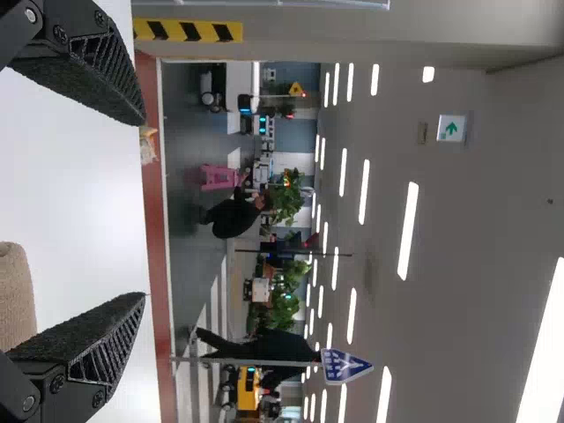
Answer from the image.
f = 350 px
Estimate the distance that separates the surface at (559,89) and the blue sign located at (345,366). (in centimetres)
284.4
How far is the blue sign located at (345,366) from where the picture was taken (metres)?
3.409
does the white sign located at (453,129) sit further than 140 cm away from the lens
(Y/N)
Y
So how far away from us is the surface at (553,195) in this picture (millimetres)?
2085
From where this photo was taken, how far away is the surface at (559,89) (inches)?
81.3
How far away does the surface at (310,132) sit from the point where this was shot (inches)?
400.0
